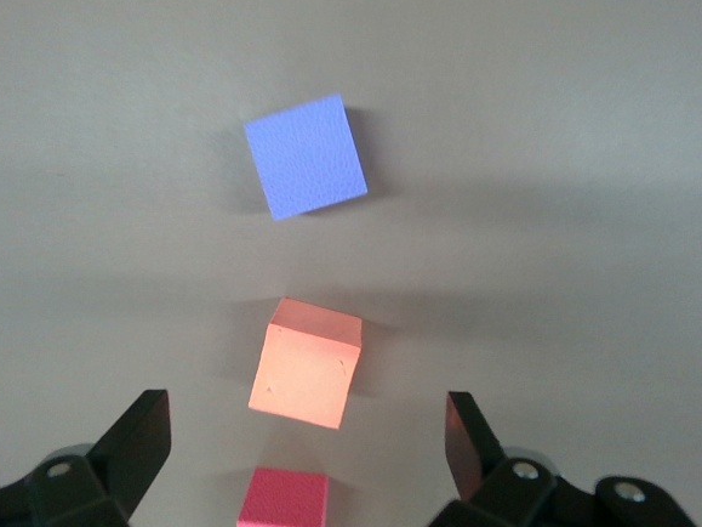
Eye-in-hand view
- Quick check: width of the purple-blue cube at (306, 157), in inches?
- 2.4 in
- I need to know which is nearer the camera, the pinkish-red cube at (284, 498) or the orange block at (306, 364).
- The orange block
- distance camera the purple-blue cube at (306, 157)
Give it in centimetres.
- 28.0 cm
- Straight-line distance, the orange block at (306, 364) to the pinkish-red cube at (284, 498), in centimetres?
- 12.9 cm
